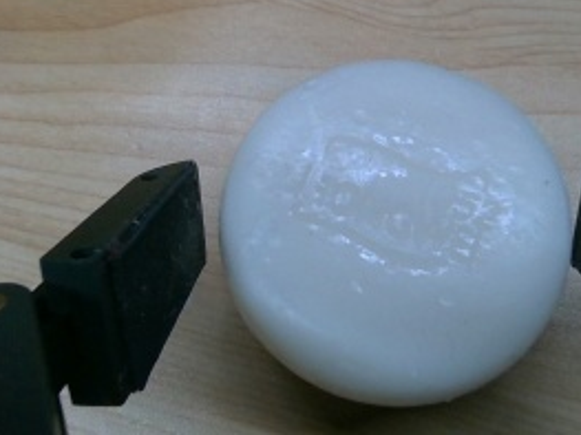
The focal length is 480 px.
[INFO] the glossy white round puck depth: 8 cm
[INFO] the glossy white round puck measured width: 6 cm
